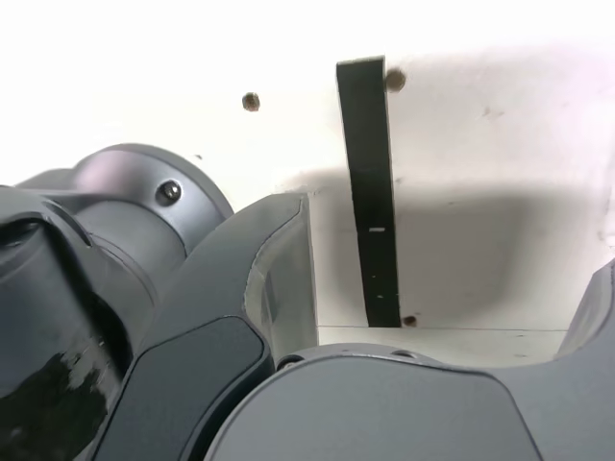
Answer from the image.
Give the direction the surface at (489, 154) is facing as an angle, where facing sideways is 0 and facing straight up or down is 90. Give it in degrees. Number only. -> 90
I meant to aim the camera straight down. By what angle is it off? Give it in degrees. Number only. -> 32
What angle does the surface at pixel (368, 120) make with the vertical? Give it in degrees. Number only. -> 90
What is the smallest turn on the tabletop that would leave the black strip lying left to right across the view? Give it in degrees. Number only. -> 80
